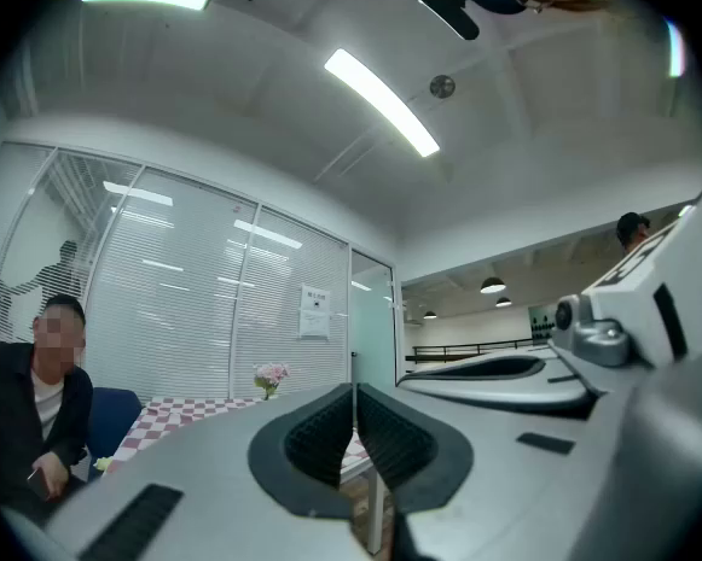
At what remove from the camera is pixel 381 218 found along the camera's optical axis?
289.3 centimetres

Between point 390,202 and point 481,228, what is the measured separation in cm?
157.7

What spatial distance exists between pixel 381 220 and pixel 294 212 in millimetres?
1572

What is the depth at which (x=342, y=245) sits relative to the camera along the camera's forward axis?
7.076ft

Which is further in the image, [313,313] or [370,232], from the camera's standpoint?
[370,232]

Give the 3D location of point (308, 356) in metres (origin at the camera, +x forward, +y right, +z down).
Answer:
(1.496, -0.375, 0.670)

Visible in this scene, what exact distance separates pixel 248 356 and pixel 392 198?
10.025 feet

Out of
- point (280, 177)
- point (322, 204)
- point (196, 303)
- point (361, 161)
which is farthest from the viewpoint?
point (361, 161)

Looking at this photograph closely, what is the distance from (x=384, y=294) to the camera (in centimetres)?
256.9

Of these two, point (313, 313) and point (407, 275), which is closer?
point (313, 313)

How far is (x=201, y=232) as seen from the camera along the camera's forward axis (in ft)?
3.757

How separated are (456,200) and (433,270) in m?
1.126

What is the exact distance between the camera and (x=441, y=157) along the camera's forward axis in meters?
2.302

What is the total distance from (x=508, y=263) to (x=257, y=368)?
17.219ft

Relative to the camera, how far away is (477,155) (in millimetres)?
2170

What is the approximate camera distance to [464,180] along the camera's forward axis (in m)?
2.318

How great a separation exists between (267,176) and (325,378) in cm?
208.7

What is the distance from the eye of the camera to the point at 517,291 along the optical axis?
386.3 cm

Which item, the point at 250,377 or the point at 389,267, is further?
the point at 389,267

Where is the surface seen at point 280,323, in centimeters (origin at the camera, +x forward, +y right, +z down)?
(141.4, -57.9, 35.6)

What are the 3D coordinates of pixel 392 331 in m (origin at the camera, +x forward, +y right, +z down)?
(2.457, 0.580, 0.713)

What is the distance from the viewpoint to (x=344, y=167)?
2.336 meters

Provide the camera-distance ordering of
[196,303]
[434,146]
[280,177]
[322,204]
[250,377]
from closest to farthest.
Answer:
[196,303] → [250,377] → [434,146] → [280,177] → [322,204]
